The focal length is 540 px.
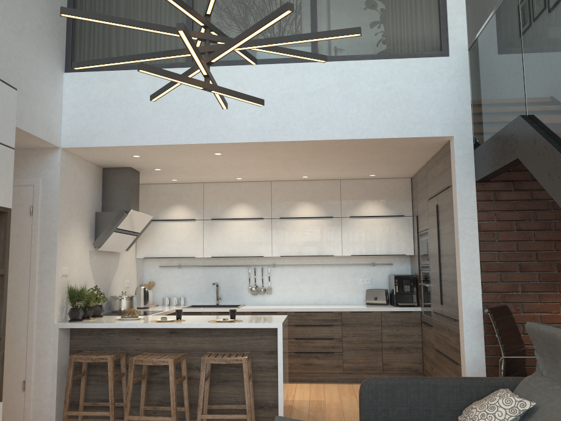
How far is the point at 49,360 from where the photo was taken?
462 centimetres

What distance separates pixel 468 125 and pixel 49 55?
3.65 meters

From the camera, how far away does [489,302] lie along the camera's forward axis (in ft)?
14.5

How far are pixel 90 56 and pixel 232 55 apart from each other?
4.35 feet

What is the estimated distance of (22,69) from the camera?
13.8ft

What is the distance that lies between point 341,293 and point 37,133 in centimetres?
408

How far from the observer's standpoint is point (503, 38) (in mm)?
3929

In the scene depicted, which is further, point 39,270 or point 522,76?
point 39,270

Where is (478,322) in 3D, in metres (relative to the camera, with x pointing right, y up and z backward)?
(1.60, -0.91, -4.42)

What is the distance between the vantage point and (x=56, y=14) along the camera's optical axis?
4782 millimetres

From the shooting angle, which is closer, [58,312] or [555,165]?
[555,165]

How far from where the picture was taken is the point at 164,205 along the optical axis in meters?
6.83

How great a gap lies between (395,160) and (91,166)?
123 inches

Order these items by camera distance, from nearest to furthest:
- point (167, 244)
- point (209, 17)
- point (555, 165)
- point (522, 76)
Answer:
point (209, 17) < point (555, 165) < point (522, 76) < point (167, 244)

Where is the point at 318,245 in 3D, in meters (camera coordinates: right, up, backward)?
(0.46, -0.43, -6.65)

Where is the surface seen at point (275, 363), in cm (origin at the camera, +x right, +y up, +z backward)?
(-5, -133, -471)

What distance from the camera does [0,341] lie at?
3.32 m

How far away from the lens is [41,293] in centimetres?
469

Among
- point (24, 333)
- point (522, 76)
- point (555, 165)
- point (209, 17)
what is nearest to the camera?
point (209, 17)

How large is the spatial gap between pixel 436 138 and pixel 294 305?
3025 millimetres

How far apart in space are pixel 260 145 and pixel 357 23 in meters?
1.38

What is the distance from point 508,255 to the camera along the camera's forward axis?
4.46 meters

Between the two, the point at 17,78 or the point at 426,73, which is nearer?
the point at 17,78
